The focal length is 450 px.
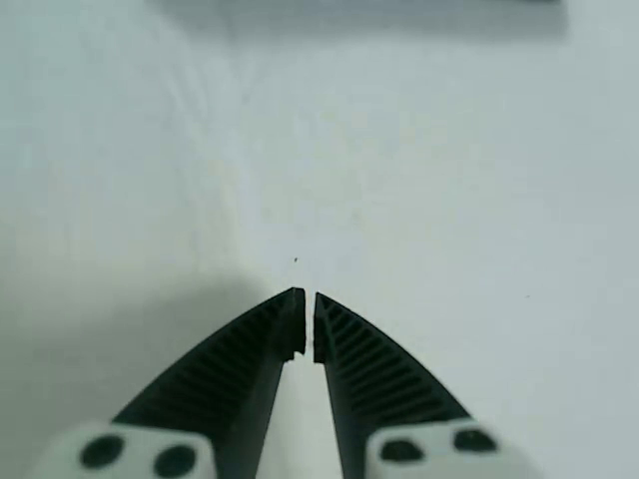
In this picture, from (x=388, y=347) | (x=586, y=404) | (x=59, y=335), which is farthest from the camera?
(x=586, y=404)

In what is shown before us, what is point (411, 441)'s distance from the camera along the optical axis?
0.245ft

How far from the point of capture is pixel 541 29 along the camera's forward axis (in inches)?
7.27

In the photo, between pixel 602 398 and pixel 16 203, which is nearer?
pixel 16 203

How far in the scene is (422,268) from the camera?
0.512 ft

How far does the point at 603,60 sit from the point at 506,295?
113 millimetres

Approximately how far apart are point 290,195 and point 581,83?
132 millimetres

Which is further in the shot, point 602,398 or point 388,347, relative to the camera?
point 602,398

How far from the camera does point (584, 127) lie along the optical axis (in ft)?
0.599

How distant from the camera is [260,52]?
15.3cm

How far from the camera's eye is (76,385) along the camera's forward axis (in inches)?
4.93

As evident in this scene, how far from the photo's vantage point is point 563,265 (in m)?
0.170

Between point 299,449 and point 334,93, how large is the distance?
117 millimetres

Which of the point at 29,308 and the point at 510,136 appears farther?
the point at 510,136

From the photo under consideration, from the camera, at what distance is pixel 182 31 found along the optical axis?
147mm

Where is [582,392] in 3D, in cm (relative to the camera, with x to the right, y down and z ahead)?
(9.2, 5.6, 16.4)

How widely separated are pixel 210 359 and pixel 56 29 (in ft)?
0.374

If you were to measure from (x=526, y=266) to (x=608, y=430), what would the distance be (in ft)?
0.218

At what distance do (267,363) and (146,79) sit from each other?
3.86 inches

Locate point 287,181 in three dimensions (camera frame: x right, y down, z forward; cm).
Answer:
(-1.4, -1.9, 14.9)

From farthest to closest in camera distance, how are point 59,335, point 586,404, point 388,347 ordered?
point 586,404
point 59,335
point 388,347

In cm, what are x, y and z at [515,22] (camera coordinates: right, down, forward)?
(7.5, -8.8, 18.2)

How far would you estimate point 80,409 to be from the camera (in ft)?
0.408
